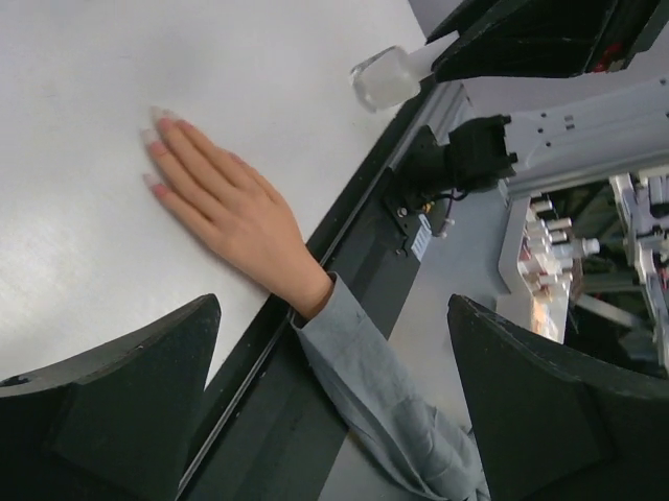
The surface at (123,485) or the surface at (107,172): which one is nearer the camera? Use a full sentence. In the comparison between the surface at (123,485) and the surface at (107,172), the closer to the camera is the surface at (123,485).
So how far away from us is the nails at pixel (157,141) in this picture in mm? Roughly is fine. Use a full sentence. From the viewpoint of this photo, the nails at pixel (157,141) is 320 mm away.
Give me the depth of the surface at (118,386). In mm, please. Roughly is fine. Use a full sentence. Seen from the camera, the surface at (118,386) lies at a depth of 80 mm.
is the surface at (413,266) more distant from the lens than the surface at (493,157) yes
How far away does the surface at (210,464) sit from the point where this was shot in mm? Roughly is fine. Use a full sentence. The camera is separated from the surface at (210,464) by 320 mm.
